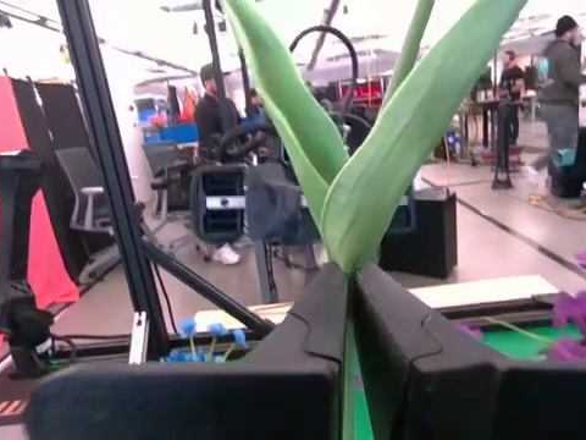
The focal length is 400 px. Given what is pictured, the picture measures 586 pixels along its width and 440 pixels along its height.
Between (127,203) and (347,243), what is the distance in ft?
1.946

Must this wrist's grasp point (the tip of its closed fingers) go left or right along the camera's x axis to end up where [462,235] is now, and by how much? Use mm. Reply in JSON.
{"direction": "right", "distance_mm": 1423}

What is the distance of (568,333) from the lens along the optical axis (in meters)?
0.619

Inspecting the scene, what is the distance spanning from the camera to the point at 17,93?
307.1 cm

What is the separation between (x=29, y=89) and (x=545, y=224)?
4.399 meters

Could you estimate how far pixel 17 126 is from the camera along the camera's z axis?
9.651 feet

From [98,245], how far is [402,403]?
163.41 inches

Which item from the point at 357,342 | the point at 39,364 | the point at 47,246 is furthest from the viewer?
the point at 47,246

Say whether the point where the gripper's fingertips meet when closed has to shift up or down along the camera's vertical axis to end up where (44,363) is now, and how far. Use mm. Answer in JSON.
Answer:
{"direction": "down", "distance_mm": 239}

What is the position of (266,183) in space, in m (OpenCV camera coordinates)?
(-0.020, -0.028, 0.306)

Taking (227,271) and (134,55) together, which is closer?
(227,271)

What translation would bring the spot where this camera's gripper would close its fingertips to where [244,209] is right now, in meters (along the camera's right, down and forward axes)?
(-0.052, -0.026, 0.212)

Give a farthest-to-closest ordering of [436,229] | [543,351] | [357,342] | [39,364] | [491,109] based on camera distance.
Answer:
[491,109]
[436,229]
[39,364]
[543,351]
[357,342]

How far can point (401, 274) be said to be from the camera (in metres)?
2.762

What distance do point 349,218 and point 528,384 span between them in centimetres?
6.7

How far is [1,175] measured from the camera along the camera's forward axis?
0.656 m

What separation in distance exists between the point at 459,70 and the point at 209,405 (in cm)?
8.5

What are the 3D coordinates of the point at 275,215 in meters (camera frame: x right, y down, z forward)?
(-0.013, -0.003, 0.299)

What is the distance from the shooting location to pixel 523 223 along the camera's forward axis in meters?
3.386

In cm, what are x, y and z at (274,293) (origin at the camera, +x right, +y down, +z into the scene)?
(-9.6, 38.2, 205.2)

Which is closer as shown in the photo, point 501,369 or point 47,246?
point 501,369

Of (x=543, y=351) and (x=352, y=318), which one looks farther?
(x=543, y=351)

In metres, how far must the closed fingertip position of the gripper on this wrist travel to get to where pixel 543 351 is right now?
0.606

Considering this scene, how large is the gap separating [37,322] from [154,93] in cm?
385.6

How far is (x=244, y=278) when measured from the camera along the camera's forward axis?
117.24 inches

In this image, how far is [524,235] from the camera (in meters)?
3.103

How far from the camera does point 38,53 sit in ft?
12.412
